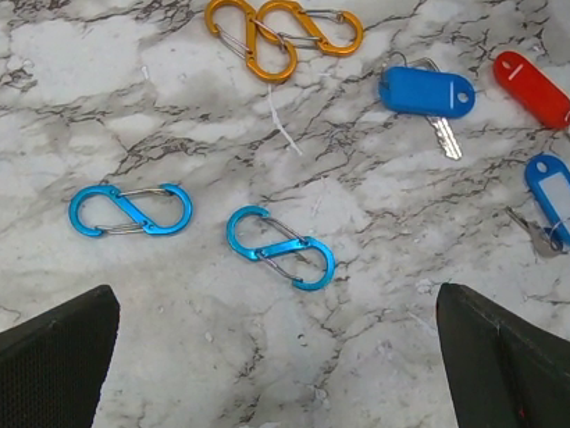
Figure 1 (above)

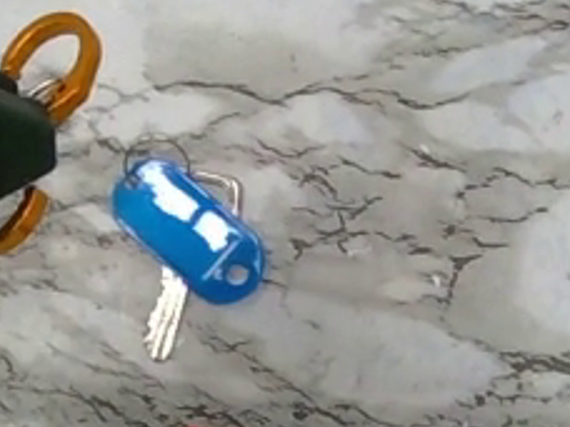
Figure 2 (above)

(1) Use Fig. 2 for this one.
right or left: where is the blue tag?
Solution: left
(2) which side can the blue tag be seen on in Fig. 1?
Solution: right
